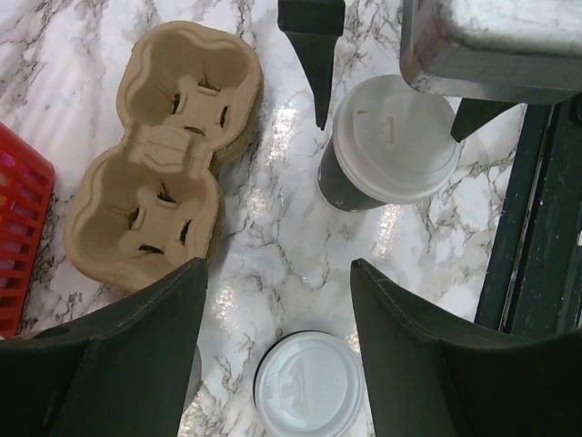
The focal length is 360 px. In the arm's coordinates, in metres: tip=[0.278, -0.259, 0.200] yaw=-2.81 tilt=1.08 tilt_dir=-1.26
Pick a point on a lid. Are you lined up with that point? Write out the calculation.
Lid: pixel (395, 146)
Where the gripper would land, going straight down: (277, 283)
Error right in the picture: about 0.074 m
Error up in the picture: about 0.081 m
Picture right, in the arm's axes = (cos(yaw), sin(yaw)) = (cos(-2.81), sin(-2.81)) = (-0.946, -0.326)
Picture up, in the arm's axes = (-sin(yaw), cos(yaw)) = (0.326, -0.946)
Move = error right * picture right + error up * picture up = 0.074 * (-0.946, -0.326) + 0.081 * (0.326, -0.946) = (-0.044, -0.101) m
Target = tip + move = (0.278, -0.259) + (-0.044, -0.101) = (0.234, -0.360) m
Length of the move = sqrt((-0.044)^2 + (-0.101)^2) = 0.110 m
Lined up (within 0.02 m)? 0.110 >= 0.02, so no
